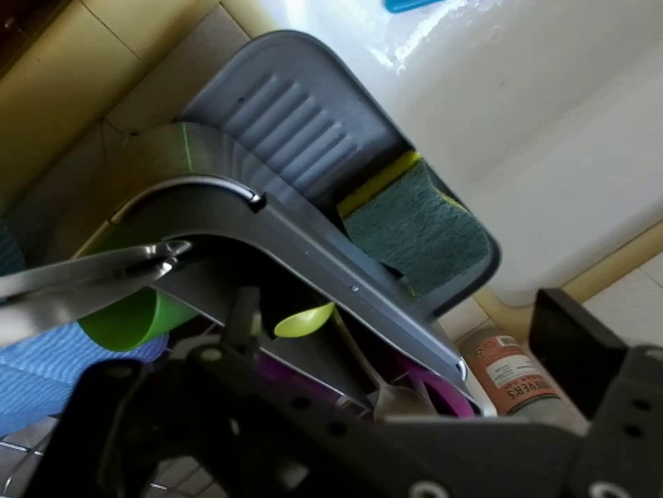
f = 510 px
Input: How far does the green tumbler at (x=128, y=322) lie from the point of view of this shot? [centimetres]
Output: 27.2 centimetres
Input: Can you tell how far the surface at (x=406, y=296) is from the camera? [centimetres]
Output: 39.2 centimetres
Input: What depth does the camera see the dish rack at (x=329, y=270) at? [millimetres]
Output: 288 millimetres
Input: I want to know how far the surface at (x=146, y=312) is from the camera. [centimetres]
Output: 26.6 centimetres
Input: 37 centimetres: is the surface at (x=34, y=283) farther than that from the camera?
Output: No
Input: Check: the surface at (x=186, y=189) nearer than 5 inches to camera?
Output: No
